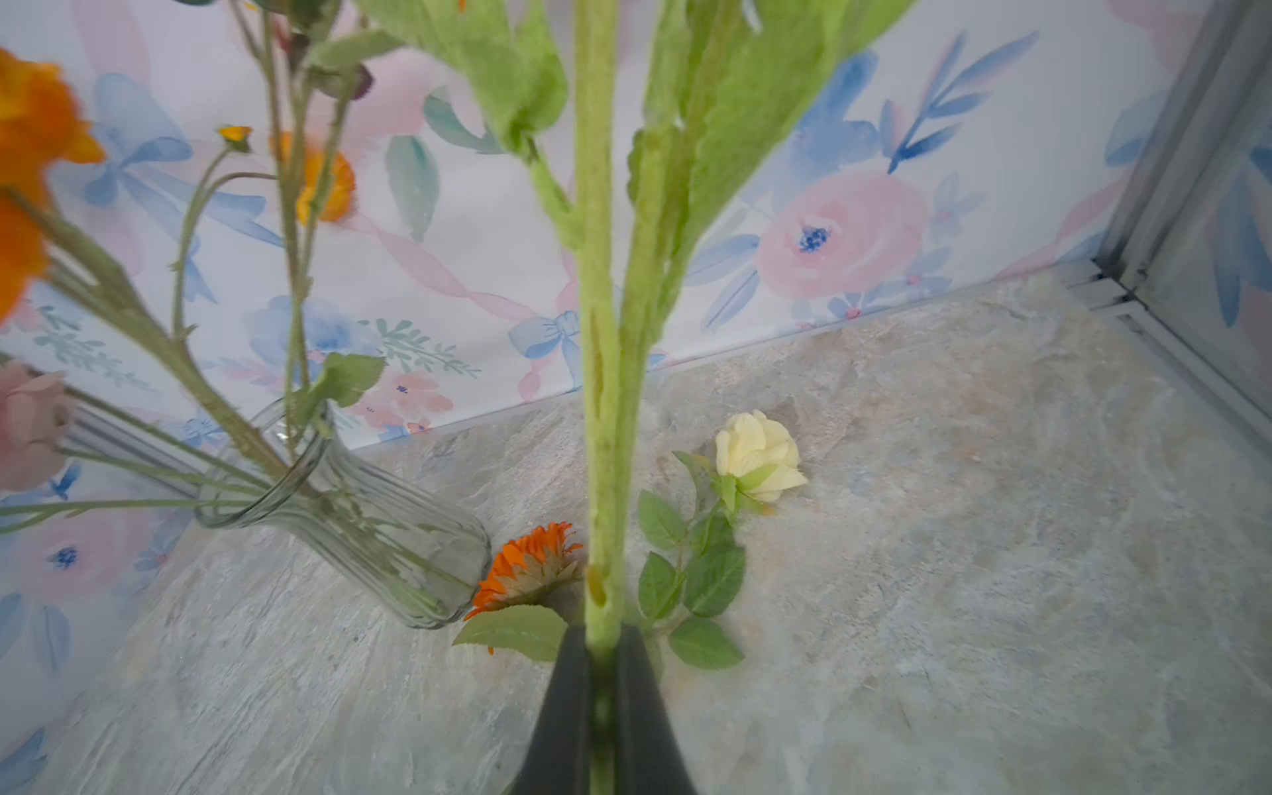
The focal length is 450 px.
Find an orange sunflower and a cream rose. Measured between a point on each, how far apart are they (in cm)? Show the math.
Orange sunflower: at (532, 567), depth ≈ 35.6 cm
Cream rose: at (752, 442), depth ≈ 36.2 cm
Difference across the image ≈ 20.0 cm
Depth difference = 36.2 − 35.6 = 0.6 cm
Straight-line distance = √(difference across the image² + depth difference²) = √(20.0² + 0.6²) = 20.0 cm
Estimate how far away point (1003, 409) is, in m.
0.35
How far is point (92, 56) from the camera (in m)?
0.33
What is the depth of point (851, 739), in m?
0.27
